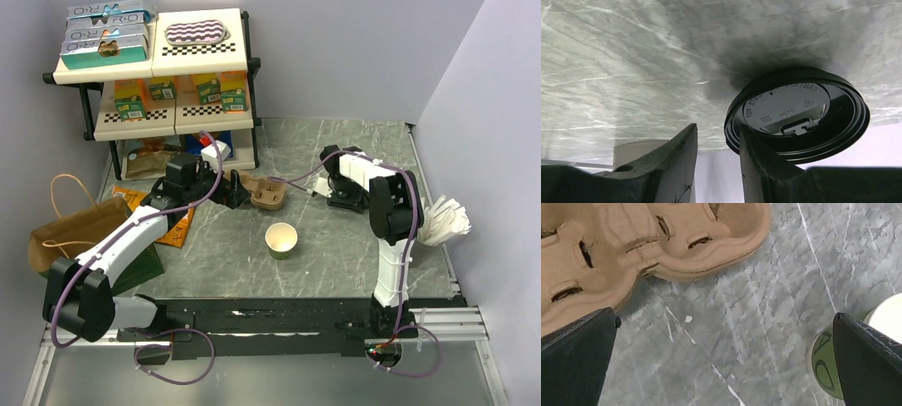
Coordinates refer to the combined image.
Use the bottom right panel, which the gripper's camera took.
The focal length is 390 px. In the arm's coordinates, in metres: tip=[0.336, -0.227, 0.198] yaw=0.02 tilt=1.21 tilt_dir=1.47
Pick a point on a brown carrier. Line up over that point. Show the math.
Brown carrier: at (610, 237)
Spot straight below the gripper: (664, 360)
Gap right in the picture ≈ -0.050 m
Gap up in the picture ≈ 0.073 m
Picture right, in the arm's axes = (cos(yaw), sin(yaw)) = (cos(0.02), sin(0.02)) = (1.000, 0.020)
Picture up, in the arm's axes = (-sin(yaw), cos(yaw)) = (-0.020, 1.000)
Move = gap right · picture right + gap up · picture up = -0.050 · (1.000, 0.020) + 0.073 · (-0.020, 1.000) = (-0.051, 0.072) m
Goal = tip + move = (0.336, -0.227) + (-0.051, 0.072) = (0.285, -0.155) m
Distance to move = √((-0.051)² + 0.072²) = 0.088 m
Already lined up (within 0.02 m)? 0.088 ≥ 0.02, so no
